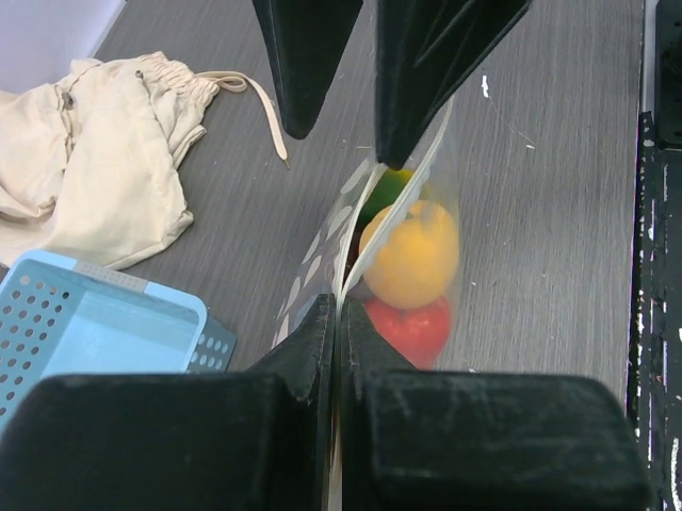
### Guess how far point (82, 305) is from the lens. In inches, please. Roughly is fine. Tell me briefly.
The depth of point (82, 305) is 17 inches.

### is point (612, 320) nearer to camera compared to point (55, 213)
yes

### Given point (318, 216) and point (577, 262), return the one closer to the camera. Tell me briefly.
Of point (318, 216) and point (577, 262), the shallower in depth is point (577, 262).

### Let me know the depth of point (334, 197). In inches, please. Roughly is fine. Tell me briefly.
Relative to the camera, point (334, 197) sits at a depth of 17 inches.

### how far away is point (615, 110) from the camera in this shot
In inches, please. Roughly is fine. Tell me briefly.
From the viewpoint of this photo, point (615, 110) is 17 inches away.

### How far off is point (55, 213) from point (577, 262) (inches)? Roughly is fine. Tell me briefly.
The distance of point (577, 262) from point (55, 213) is about 20 inches.

